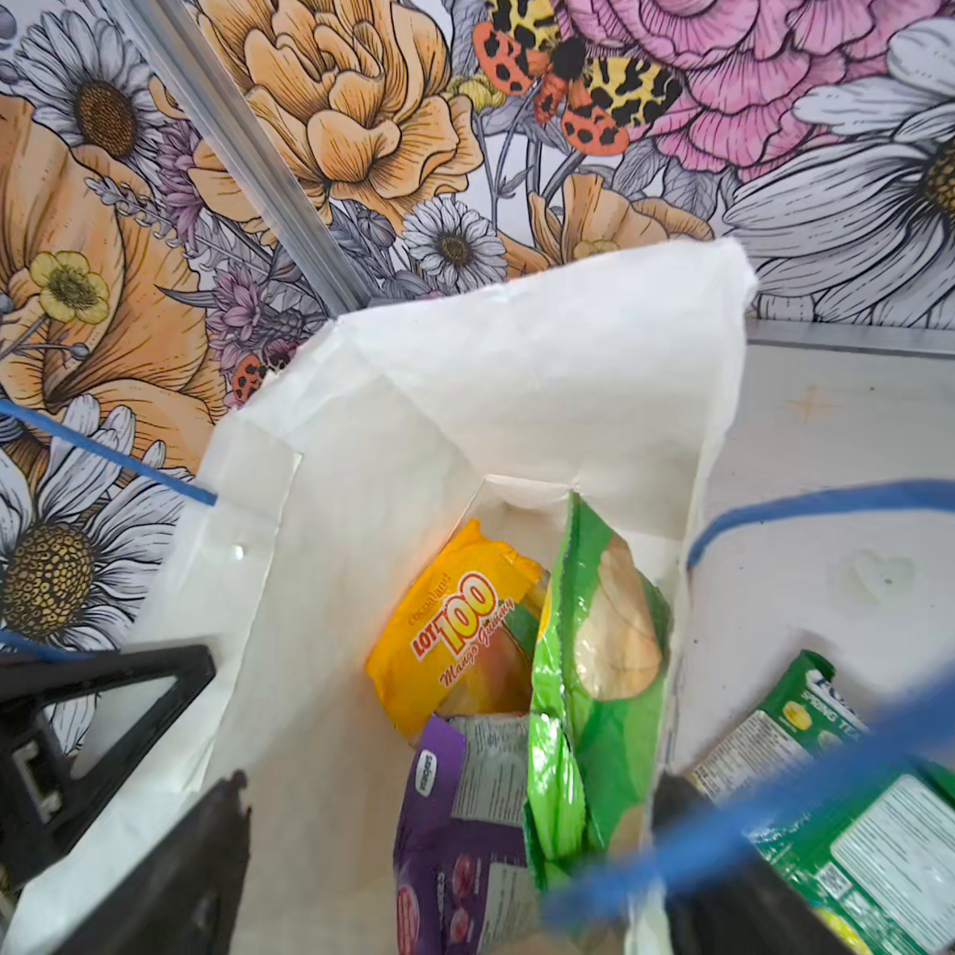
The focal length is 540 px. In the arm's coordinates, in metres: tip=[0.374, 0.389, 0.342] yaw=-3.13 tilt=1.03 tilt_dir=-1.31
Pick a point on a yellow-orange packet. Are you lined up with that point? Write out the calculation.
Yellow-orange packet: at (456, 633)
Spot straight below the gripper: (585, 818)
Error right in the picture ≈ -0.082 m
Error up in the picture ≈ 0.097 m
Picture right, in the arm's axes = (cos(yaw), sin(yaw)) = (cos(-3.13), sin(-3.13)) = (-1.000, -0.012)
Picture up, in the arm's axes = (-sin(yaw), cos(yaw)) = (0.012, -1.000)
Move = error right · picture right + error up · picture up = -0.082 · (-1.000, -0.012) + 0.097 · (0.012, -1.000) = (0.083, -0.096) m
Goal = tip + move = (0.374, 0.389) + (0.083, -0.096) = (0.457, 0.293) m
Distance to move = √(0.083² + (-0.096)²) = 0.127 m
Lined up (within 0.02 m)? 0.127 ≥ 0.02, so no
